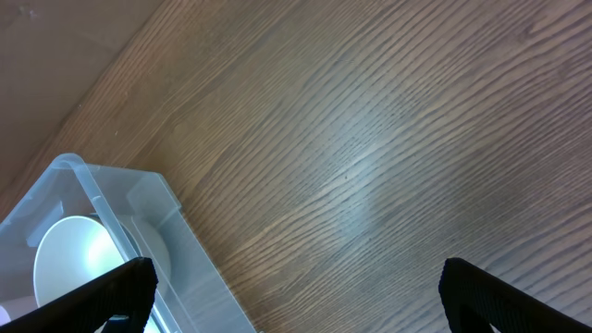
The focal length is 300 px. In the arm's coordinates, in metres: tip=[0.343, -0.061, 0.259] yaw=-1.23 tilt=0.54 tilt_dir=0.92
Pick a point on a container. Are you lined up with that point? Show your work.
Container: at (114, 194)
Going straight down, the gripper lands at: (367, 198)
Offset right in the picture: about -0.282 m
Offset up in the picture: about 0.003 m
Picture right, in the arm's axes = (cos(yaw), sin(yaw)) = (cos(-1.23), sin(-1.23)) = (0.334, -0.942)
Picture up, in the arm's axes = (-sin(yaw), cos(yaw)) = (0.942, 0.334)
Move = offset right * picture right + offset up * picture up = -0.282 * (0.334, -0.942) + 0.003 * (0.942, 0.334) = (-0.091, 0.267) m
Goal = tip + move = (0.343, -0.061) + (-0.091, 0.267) = (0.252, 0.206) m
Distance to move = sqrt((-0.091)^2 + 0.267^2) = 0.282 m
Lined up (within 0.02 m)? 0.282 >= 0.02, so no
